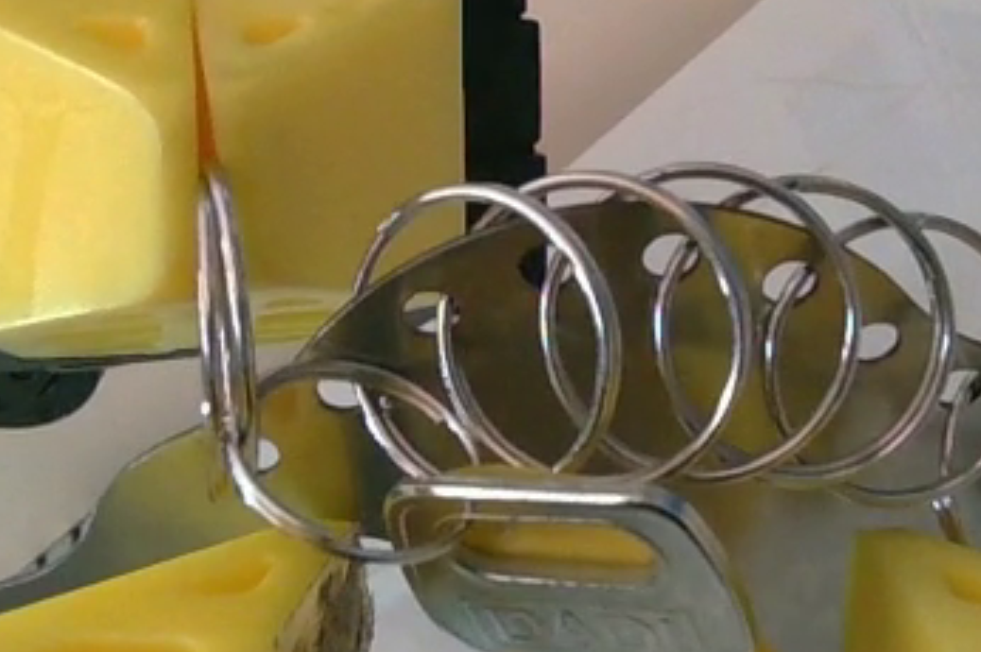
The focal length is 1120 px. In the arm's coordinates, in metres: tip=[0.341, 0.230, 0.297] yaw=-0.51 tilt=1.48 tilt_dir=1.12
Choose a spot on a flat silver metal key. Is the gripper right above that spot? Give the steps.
Flat silver metal key: pixel (591, 636)
Spot straight below the gripper: (605, 576)
Gap right in the image ≈ -0.001 m
Gap up in the image ≈ -0.007 m
Image right, in the arm's axes = (cos(yaw), sin(yaw)) = (cos(-0.51), sin(-0.51)) = (0.873, -0.488)
Image up, in the arm's axes = (-sin(yaw), cos(yaw)) = (0.488, 0.873)
Move = gap right · image right + gap up · image up = -0.001 · (0.873, -0.488) + (-0.007) · (0.488, 0.873) = (-0.004, -0.006) m
New position = tip + move = (0.341, 0.230) + (-0.004, -0.006) = (0.337, 0.224) m
Distance to move = √((-0.004)² + (-0.006)²) = 0.007 m
Lined up (within 0.02 m)? 0.007 < 0.02, so yes
